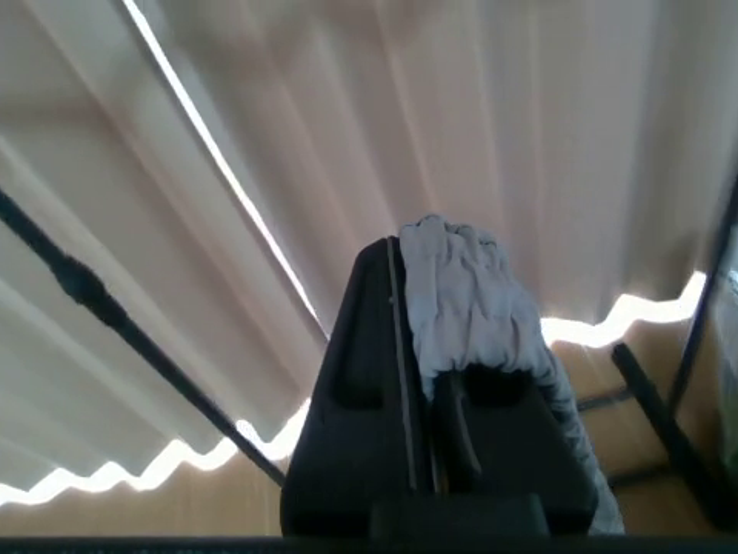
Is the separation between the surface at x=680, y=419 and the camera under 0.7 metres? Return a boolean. False
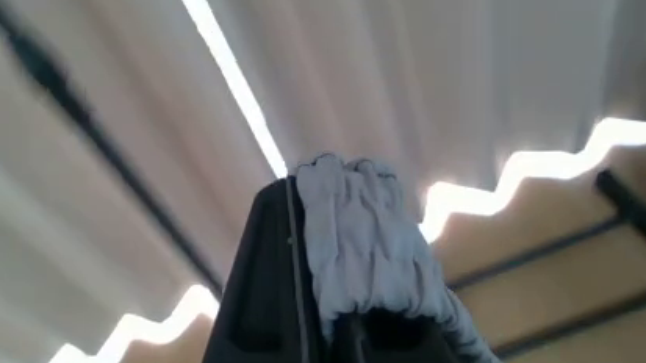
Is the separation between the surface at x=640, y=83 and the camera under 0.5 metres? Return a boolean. False
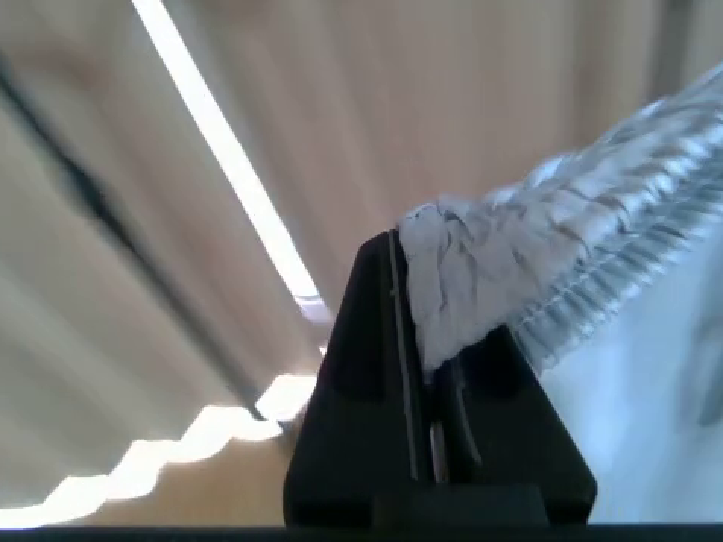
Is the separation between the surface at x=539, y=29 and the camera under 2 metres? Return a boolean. True
